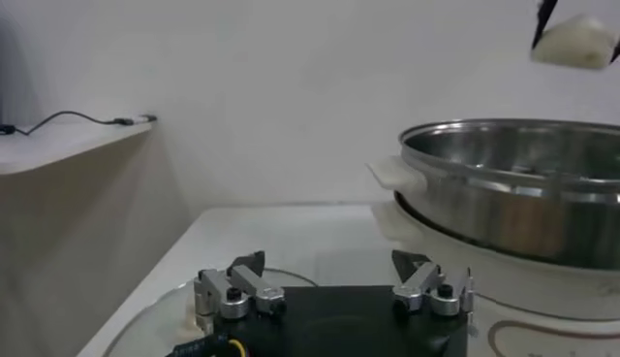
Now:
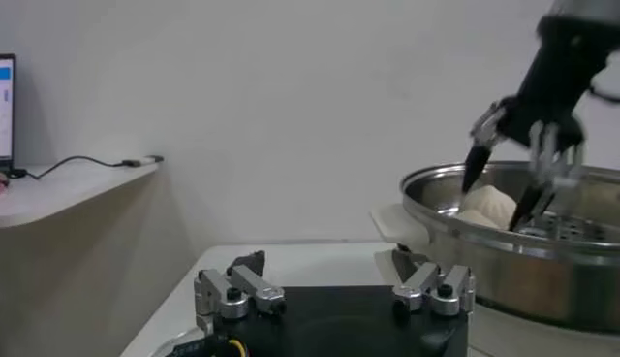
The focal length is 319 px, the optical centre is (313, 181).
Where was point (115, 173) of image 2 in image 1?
[107, 130]
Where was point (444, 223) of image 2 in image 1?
[443, 169]
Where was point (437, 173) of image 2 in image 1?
[436, 129]
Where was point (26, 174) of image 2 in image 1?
[15, 130]
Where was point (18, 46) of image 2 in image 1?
out of view
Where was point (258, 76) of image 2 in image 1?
[253, 31]
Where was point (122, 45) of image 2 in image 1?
out of view
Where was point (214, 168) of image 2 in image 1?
[209, 128]
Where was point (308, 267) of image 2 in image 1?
[304, 226]
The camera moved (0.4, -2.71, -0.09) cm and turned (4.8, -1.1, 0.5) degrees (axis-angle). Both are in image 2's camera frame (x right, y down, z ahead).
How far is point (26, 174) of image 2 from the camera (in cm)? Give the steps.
Same point in image 1: (15, 130)
Lens distortion: small
Corrected for the turn = (15, 130) rotated by (-4.8, 1.1, -0.5) degrees = (29, 160)
Parallax in y = 160 - 174 = -14 px
Pixels from centre = 160 - 181 = -21 px
Depth = (focal length * move down - pixels from centre * move ahead) / parallax = (319 * (-2.71) - (-21) * (-0.09)) / (-14) = (-864.49 - 1.89) / (-14) = -866.38 / (-14) = 61.9 cm
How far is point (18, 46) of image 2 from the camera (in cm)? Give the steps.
Same point in image 1: out of view, so can't triangulate
Depth by eye ~ 67.9 cm
